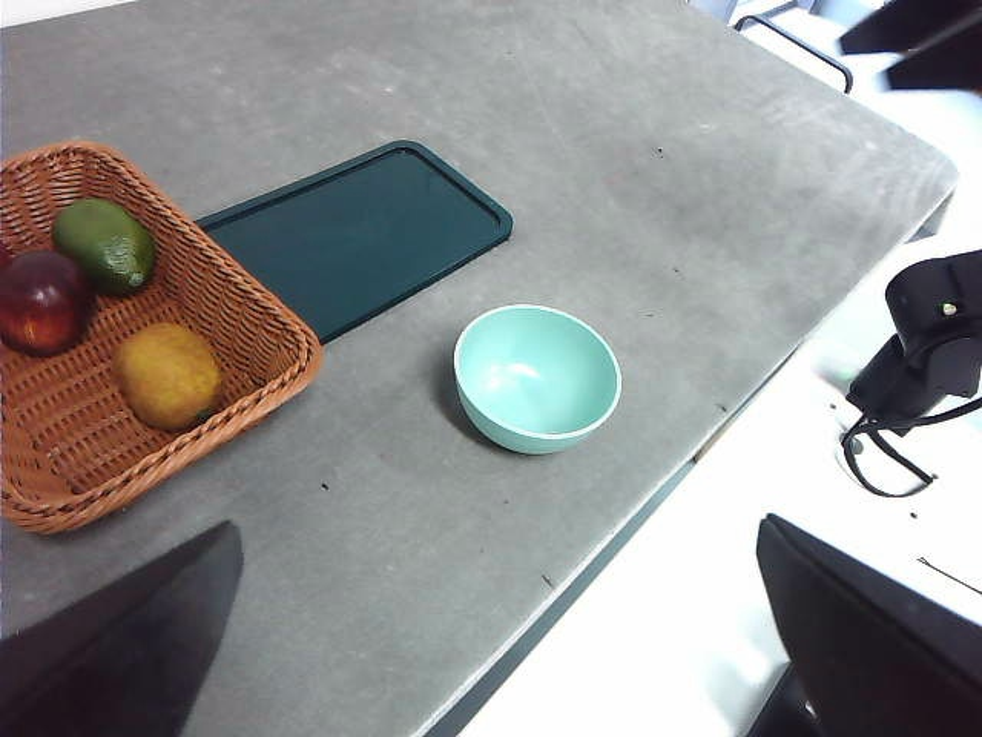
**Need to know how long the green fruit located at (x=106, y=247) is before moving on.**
7.3 cm

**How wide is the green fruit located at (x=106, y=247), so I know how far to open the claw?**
4.9 cm

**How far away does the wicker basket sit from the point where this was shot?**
46.5 cm

